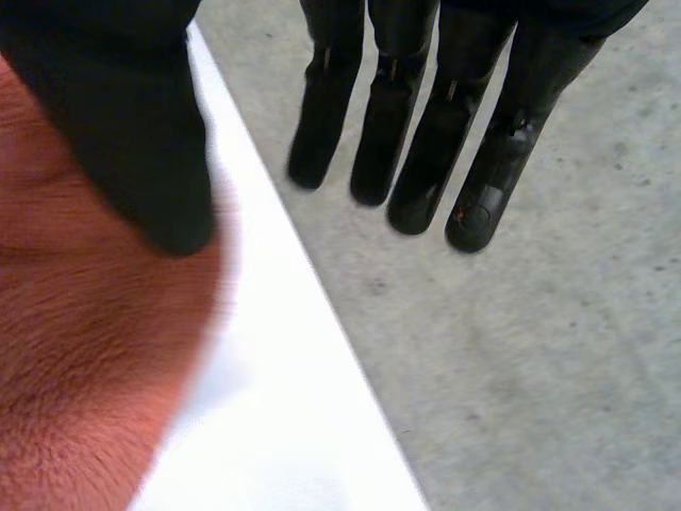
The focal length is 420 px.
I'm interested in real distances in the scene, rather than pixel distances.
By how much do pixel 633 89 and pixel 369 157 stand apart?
0.492m

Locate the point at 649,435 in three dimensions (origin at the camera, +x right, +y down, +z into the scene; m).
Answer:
(0.343, 0.202, 0.455)

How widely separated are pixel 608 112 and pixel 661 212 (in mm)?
128

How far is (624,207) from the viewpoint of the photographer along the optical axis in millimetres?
471

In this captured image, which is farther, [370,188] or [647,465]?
[647,465]

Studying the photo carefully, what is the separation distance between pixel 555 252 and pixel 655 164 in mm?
141

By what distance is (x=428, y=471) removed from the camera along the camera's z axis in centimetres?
54.0

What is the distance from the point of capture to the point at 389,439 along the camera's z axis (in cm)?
54.3

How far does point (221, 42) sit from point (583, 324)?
2.186ft

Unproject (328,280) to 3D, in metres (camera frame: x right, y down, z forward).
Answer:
(-0.012, 0.040, 0.598)

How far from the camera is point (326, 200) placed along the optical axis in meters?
0.604

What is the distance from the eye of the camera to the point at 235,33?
67.0cm

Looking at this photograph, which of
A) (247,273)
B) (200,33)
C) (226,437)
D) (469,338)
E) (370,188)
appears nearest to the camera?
(370,188)

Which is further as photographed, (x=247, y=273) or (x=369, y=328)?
(x=369, y=328)

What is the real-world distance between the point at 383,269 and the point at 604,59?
36.2cm

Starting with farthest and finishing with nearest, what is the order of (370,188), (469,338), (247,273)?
(469,338) > (247,273) > (370,188)

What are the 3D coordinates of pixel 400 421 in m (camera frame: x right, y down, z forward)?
(0.085, 0.224, 0.555)

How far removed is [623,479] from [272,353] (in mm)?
416

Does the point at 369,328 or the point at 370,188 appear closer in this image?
the point at 370,188

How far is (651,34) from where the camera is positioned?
1.530 feet

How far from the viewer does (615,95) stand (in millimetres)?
477

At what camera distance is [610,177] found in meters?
0.477

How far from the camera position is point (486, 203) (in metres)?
0.116
